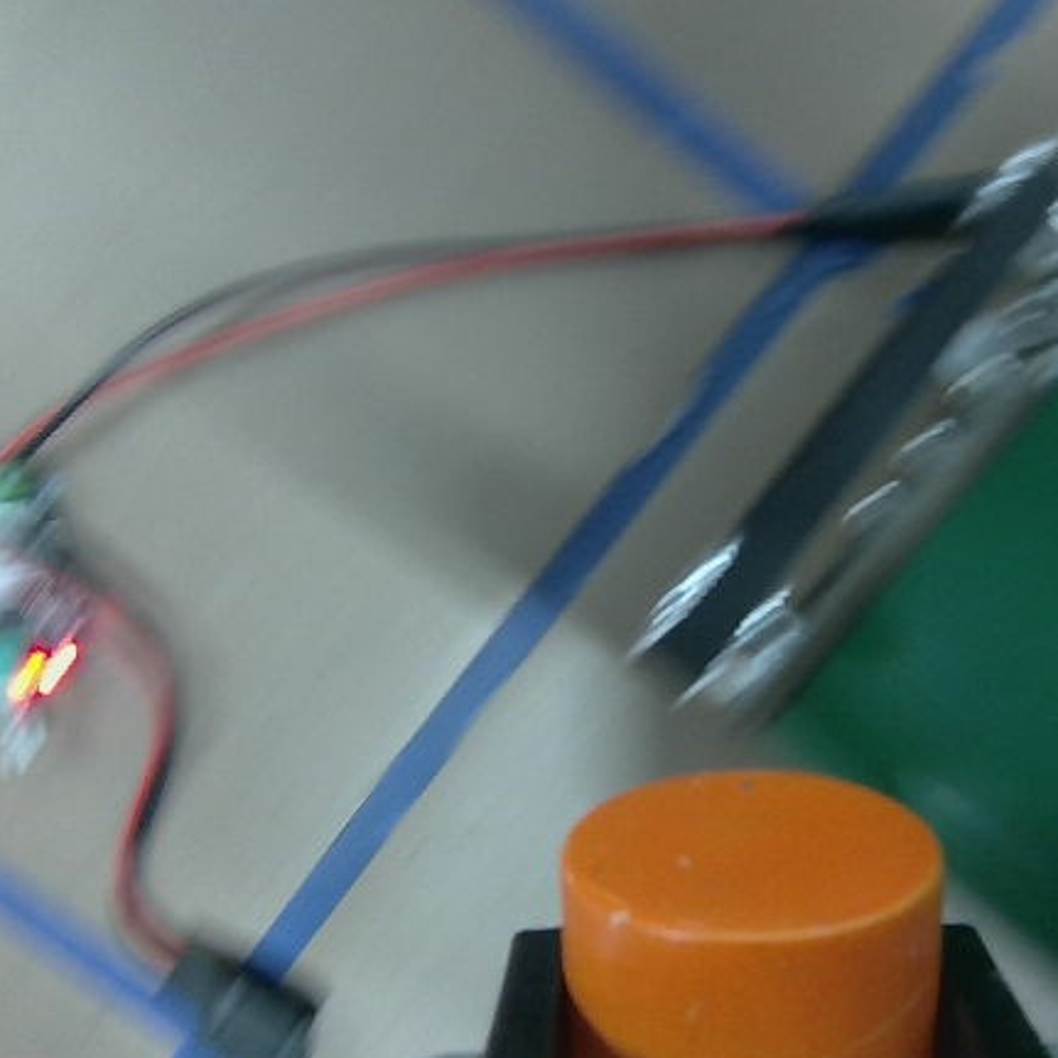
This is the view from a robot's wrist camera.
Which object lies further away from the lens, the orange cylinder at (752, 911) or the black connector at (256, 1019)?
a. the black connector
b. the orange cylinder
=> a.
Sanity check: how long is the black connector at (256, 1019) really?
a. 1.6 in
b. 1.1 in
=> a.
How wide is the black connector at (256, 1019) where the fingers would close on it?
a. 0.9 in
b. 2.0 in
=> a.
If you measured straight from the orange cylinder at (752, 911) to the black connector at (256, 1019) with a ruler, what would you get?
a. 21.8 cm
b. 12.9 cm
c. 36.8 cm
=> a.
